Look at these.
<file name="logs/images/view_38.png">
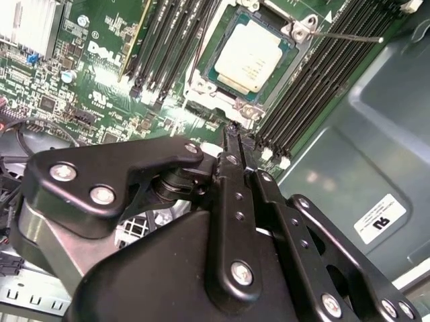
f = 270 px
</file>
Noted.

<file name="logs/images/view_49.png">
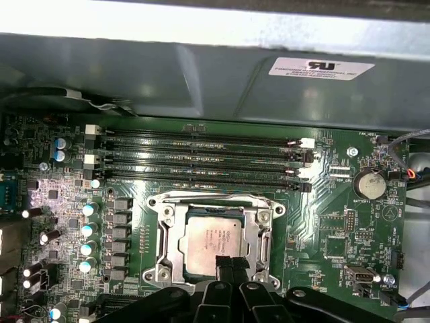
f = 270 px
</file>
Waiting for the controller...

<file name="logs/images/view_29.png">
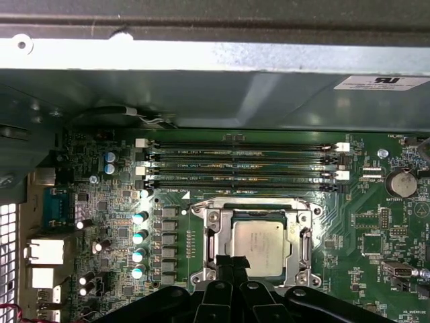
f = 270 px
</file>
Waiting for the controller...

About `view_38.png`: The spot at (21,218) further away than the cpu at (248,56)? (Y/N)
N.
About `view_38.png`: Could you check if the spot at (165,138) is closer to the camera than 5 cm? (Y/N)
N.
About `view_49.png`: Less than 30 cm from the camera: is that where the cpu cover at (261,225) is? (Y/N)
Y.
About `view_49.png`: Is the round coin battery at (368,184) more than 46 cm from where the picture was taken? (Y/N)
N.
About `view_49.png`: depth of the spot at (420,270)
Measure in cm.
The depth is 21.3 cm.
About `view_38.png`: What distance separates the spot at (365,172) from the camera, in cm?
Looks like 17.9 cm.
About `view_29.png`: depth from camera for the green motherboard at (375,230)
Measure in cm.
Approximately 20.9 cm.
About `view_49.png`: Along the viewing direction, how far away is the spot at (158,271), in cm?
I'd estimate 19.4 cm.
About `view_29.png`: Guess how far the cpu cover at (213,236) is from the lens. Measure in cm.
Estimated at 20.5 cm.
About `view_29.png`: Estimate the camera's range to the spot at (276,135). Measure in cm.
It's 20.8 cm away.
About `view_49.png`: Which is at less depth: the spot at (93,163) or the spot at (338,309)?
The closer one is the spot at (338,309).
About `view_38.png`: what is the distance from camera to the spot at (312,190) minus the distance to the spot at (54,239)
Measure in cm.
The spot at (312,190) sits 15.6 cm further back.
